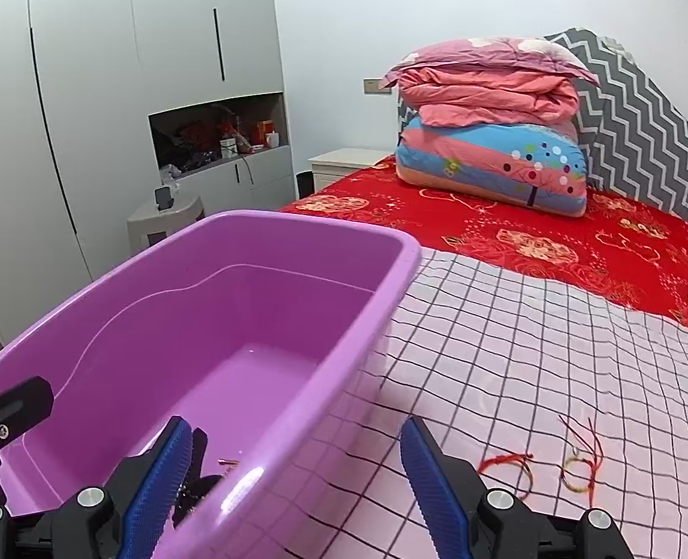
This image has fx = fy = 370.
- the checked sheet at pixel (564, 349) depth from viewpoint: 48.5 centimetres
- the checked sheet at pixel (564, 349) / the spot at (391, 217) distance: 57.5 centimetres
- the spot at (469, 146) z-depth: 102.6 centimetres
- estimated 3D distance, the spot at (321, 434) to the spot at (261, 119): 252.4 centimetres
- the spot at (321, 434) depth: 23.2 centimetres
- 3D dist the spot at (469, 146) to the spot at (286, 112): 166.9 centimetres
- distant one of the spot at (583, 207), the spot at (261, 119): the spot at (261, 119)
